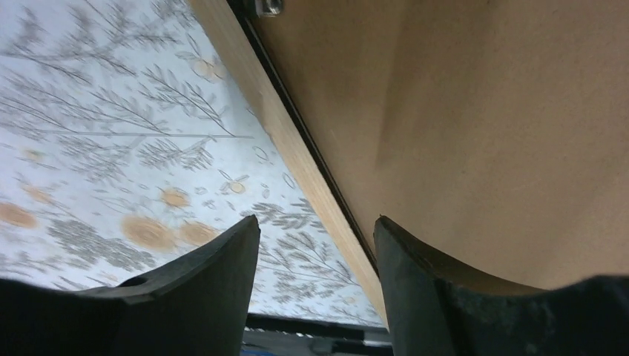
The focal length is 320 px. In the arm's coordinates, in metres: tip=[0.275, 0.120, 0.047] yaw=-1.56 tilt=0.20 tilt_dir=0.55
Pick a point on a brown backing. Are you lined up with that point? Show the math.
Brown backing: at (459, 96)
Where the gripper would land: (322, 180)
Offset right in the picture ≈ 0.062 m
Offset up in the picture ≈ 0.046 m
Picture right, in the arm's axes = (cos(yaw), sin(yaw)) = (cos(-1.56), sin(-1.56)) = (0.011, -1.000)
Picture up, in the arm's axes = (-sin(yaw), cos(yaw)) = (1.000, 0.011)
Move = offset right · picture right + offset up · picture up = 0.062 · (0.011, -1.000) + 0.046 · (1.000, 0.011) = (0.047, -0.061) m
Goal = tip + move = (0.275, 0.120) + (0.047, -0.061) = (0.322, 0.059) m
Distance to move = √(0.047² + (-0.061)²) = 0.077 m
Lined up (within 0.02 m)? 0.077 ≥ 0.02, so no
